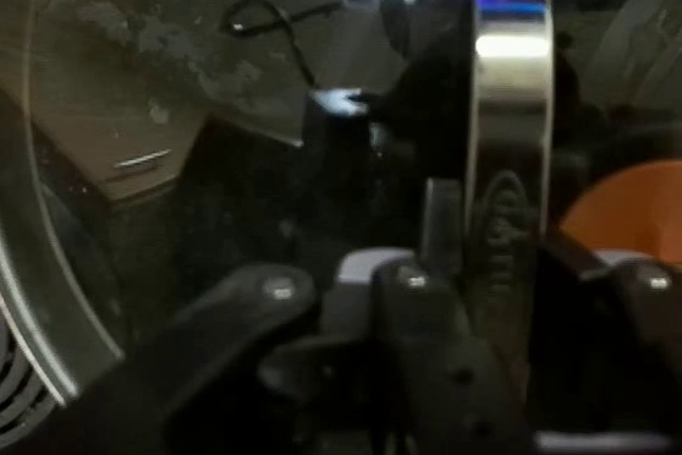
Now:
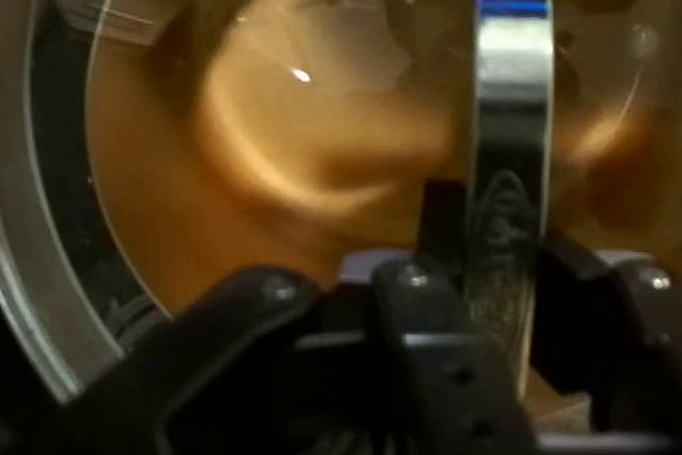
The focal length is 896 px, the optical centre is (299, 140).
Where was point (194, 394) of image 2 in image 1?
on the gripper
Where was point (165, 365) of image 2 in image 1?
on the gripper
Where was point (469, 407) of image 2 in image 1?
on the gripper
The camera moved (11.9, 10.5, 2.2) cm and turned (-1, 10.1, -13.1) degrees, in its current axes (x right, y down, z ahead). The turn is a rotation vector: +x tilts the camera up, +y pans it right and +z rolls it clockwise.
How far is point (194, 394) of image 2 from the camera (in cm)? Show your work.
Match in image 1: it moves with the camera, so can't triangulate
Depth by eye ≈ 10.1 cm
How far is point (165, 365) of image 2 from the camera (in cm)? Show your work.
Match in image 1: it moves with the camera, so can't triangulate
Depth by eye ≈ 10.6 cm
